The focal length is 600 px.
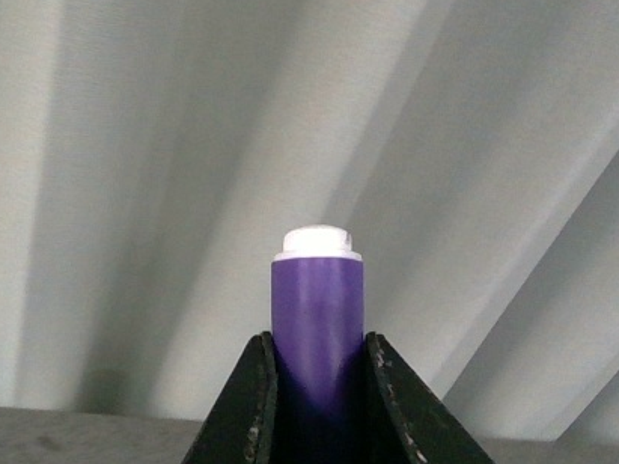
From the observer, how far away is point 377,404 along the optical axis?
0.273 feet

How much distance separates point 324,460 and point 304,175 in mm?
256

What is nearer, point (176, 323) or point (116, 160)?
point (116, 160)

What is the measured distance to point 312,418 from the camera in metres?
0.09

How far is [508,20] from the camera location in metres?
0.36

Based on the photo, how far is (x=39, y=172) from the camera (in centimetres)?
28.1

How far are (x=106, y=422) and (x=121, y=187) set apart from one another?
0.18 meters

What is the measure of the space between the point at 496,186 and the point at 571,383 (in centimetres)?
23.2

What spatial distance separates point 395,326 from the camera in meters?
0.47

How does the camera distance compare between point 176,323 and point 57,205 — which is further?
point 176,323

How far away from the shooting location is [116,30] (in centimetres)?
26.5

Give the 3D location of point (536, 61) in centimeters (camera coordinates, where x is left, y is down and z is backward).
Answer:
(-13.4, -10.1, -36.8)

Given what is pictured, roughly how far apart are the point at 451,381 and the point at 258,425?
17.31 inches

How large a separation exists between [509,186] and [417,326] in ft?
0.42

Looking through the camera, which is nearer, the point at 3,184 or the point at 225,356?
the point at 3,184

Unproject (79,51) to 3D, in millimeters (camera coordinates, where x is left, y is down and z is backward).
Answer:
(101, -79, -256)

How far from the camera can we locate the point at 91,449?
384mm

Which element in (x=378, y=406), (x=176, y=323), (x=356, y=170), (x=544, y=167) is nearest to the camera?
(x=378, y=406)

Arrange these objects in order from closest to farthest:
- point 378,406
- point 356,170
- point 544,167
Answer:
point 378,406
point 356,170
point 544,167

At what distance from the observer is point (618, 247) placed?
481 mm

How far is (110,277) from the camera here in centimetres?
37.1

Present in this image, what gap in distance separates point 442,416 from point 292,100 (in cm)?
26.0

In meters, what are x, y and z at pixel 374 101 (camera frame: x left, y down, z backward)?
(-0.033, -0.067, -0.314)
